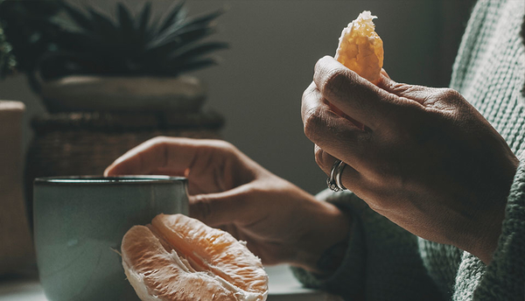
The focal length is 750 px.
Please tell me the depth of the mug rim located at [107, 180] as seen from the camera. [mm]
441 millimetres.
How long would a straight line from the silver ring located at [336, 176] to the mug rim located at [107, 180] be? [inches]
5.3 inches.
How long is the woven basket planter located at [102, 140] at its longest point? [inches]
7.1 inches.
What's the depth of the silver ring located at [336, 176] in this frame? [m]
0.415 metres.
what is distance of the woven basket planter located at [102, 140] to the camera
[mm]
692 millimetres.
